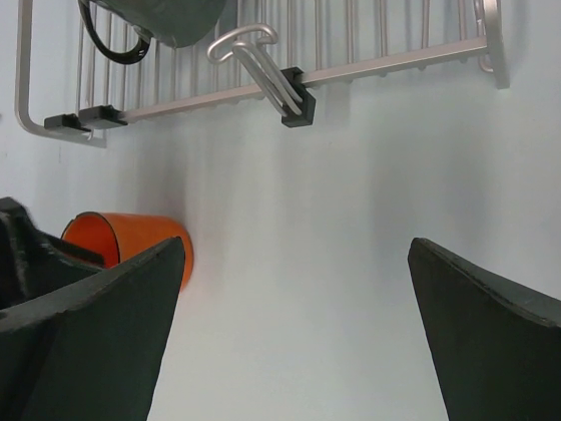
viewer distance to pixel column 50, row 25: 535 millimeters.
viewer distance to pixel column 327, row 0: 313 millimeters.
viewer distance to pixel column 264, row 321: 337 millimeters.
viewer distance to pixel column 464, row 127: 255 millimeters.
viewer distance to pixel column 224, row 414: 356 millimeters.
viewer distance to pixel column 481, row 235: 248 millimeters.
